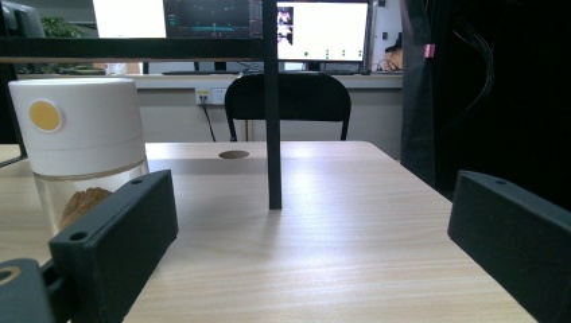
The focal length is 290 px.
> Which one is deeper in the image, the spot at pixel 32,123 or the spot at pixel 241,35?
spot at pixel 241,35
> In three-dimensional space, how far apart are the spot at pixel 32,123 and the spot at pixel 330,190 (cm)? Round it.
28
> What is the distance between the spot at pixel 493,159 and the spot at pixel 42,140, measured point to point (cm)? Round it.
143
